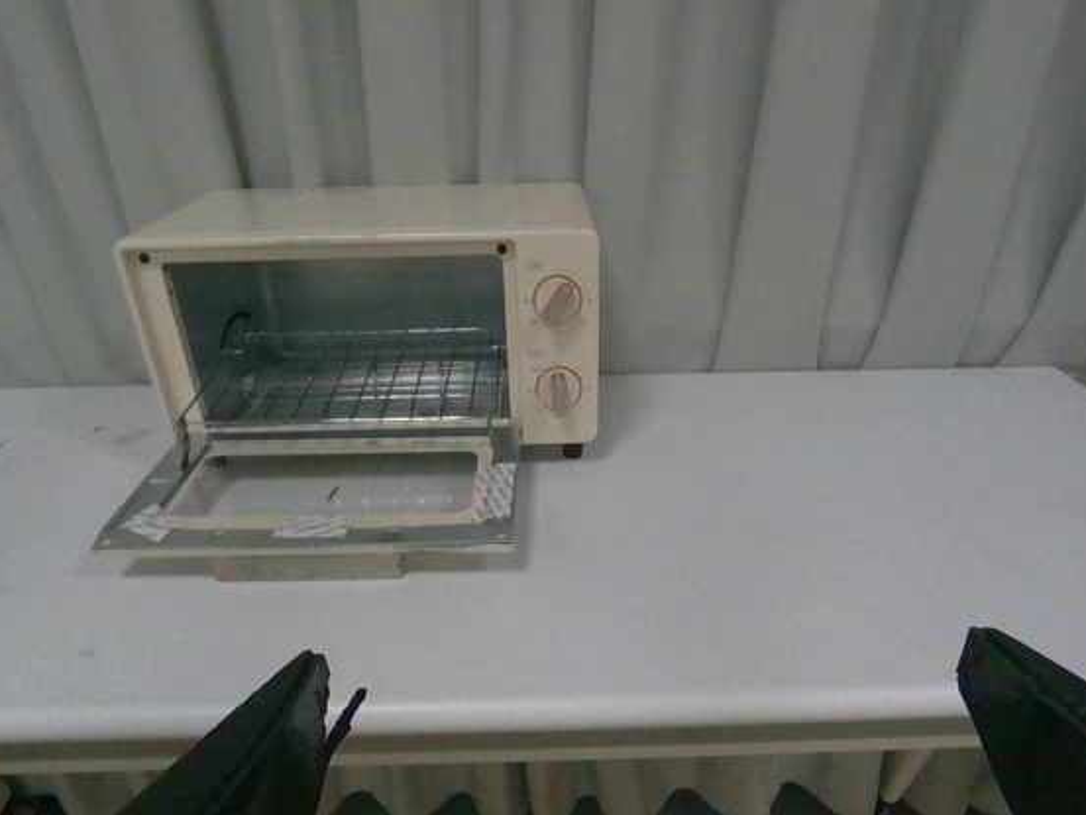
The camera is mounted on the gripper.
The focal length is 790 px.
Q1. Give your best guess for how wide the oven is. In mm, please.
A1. 355 millimeters

